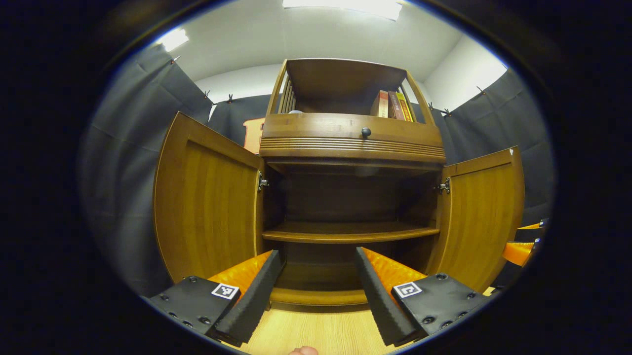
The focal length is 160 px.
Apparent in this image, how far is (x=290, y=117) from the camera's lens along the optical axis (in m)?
0.425

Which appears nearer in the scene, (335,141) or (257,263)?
(257,263)

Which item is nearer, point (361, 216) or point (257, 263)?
point (257, 263)

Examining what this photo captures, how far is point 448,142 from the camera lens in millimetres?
1008

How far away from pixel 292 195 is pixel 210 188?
487mm

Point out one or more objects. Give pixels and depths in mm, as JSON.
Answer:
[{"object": "brown wooden shoe cabinet", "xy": [353, 143], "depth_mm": 395}, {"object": "bare shelf", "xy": [348, 231], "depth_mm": 447}]

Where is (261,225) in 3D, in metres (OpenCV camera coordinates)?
(-0.139, 0.134, 0.380)

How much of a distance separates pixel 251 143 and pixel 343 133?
697mm

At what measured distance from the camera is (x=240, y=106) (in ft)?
3.307

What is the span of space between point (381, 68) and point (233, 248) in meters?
0.975

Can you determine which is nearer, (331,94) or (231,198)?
(231,198)

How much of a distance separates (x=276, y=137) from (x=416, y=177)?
53.7 cm

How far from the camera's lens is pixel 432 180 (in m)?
0.423

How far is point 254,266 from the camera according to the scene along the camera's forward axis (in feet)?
0.331

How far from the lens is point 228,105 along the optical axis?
1.015 meters

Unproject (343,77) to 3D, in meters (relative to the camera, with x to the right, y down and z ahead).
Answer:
(0.149, -0.606, 0.652)

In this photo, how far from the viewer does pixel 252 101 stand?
1.018 meters

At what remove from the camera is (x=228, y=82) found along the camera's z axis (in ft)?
5.459
